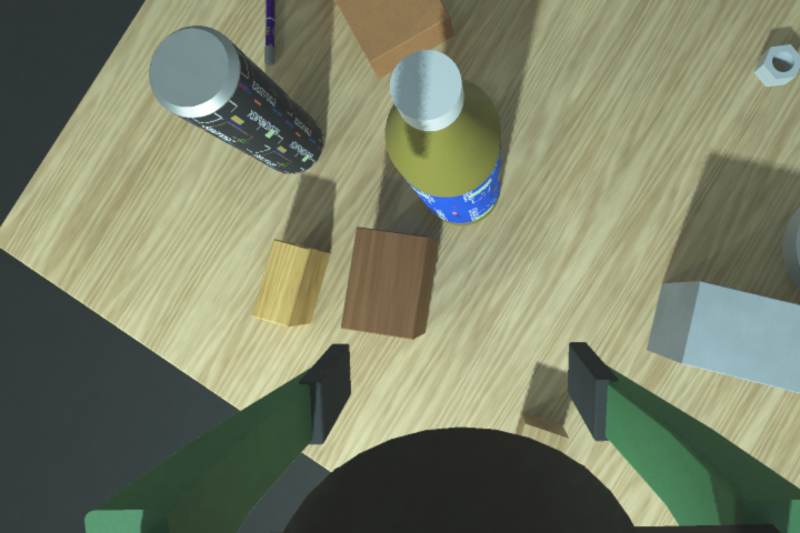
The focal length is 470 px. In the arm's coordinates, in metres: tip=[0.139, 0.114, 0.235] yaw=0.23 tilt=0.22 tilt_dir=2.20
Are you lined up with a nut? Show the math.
Nut: pixel (782, 57)
Where the gripper would land: (482, 327)
Gap right in the picture ≈ 0.236 m
Gap up in the picture ≈ 0.210 m
Picture right, in the arm's axes = (cos(yaw), sin(yaw)) = (cos(0.23), sin(0.23)) = (0.974, 0.228)
Picture up, in the arm's axes = (-sin(yaw), cos(yaw)) = (-0.228, 0.974)
Move = gap right × picture right + gap up × picture up = 0.236 × (0.974, 0.228) + 0.210 × (-0.228, 0.974) = (0.182, 0.258) m
Goal = tip + move = (0.139, 0.114) + (0.182, 0.258) = (0.321, 0.372) m
Length of the move = √(0.182² + 0.258²) = 0.316 m
Lined up (within 0.02 m)? 0.316 ≥ 0.02, so no
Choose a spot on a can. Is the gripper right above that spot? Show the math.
Can: pixel (232, 99)
Where the gripper would land: (482, 327)
Gap right in the picture ≈ -0.134 m
Gap up in the picture ≈ 0.136 m
Picture right, in the arm's axes = (cos(yaw), sin(yaw)) = (cos(0.23), sin(0.23)) = (0.974, 0.228)
Picture up, in the arm's axes = (-sin(yaw), cos(yaw)) = (-0.228, 0.974)
Move = gap right × picture right + gap up × picture up = -0.134 × (0.974, 0.228) + 0.136 × (-0.228, 0.974) = (-0.162, 0.102) m
Goal = tip + move = (0.139, 0.114) + (-0.162, 0.102) = (-0.023, 0.216) m
Length of the move = √((-0.162)² + 0.102²) = 0.191 m
Lined up (within 0.02 m)? 0.191 ≥ 0.02, so no
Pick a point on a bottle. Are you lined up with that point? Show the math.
Bottle: pixel (442, 140)
Where the gripper would land: (482, 327)
Gap right in the picture ≈ -0.011 m
Gap up in the picture ≈ 0.097 m
Picture right, in the arm's axes = (cos(yaw), sin(yaw)) = (cos(0.23), sin(0.23)) = (0.974, 0.228)
Picture up, in the arm's axes = (-sin(yaw), cos(yaw)) = (-0.228, 0.974)
Move = gap right × picture right + gap up × picture up = -0.011 × (0.974, 0.228) + 0.097 × (-0.228, 0.974) = (-0.033, 0.092) m
Goal = tip + move = (0.139, 0.114) + (-0.033, 0.092) = (0.106, 0.206) m
Length of the move = √((-0.033)² + 0.092²) = 0.098 m
Lined up (within 0.02 m)? 0.098 ≥ 0.02, so no
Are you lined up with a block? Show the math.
Block: pixel (389, 283)
Where the gripper would land: (482, 327)
Gap right in the picture ≈ -0.061 m
Gap up in the picture ≈ 0.034 m
Picture right, in the arm's axes = (cos(yaw), sin(yaw)) = (cos(0.23), sin(0.23)) = (0.974, 0.228)
Picture up, in the arm's axes = (-sin(yaw), cos(yaw)) = (-0.228, 0.974)
Move = gap right × picture right + gap up × picture up = -0.061 × (0.974, 0.228) + 0.034 × (-0.228, 0.974) = (-0.067, 0.019) m
Goal = tip + move = (0.139, 0.114) + (-0.067, 0.019) = (0.072, 0.133) m
Length of the move = √((-0.067)² + 0.019²) = 0.070 m
Lined up (within 0.02 m)? 0.070 ≥ 0.02, so no
